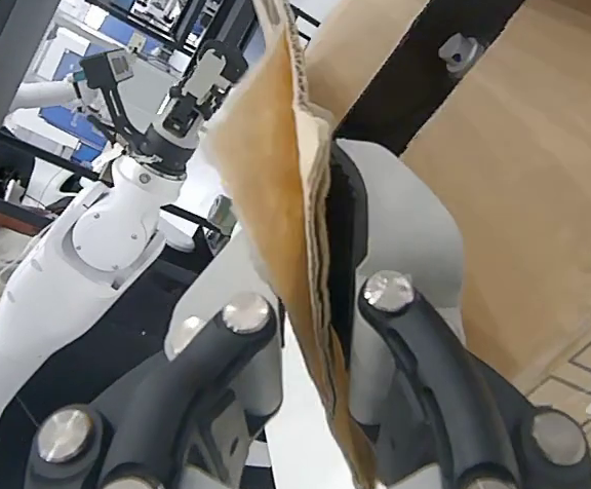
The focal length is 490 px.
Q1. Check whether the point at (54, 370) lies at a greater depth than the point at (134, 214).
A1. yes

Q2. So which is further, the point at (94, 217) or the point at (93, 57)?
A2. the point at (94, 217)

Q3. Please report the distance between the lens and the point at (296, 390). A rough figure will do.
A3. 52 cm

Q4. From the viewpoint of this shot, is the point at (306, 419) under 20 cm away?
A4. no

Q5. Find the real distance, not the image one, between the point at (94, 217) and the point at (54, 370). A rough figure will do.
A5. 47 cm

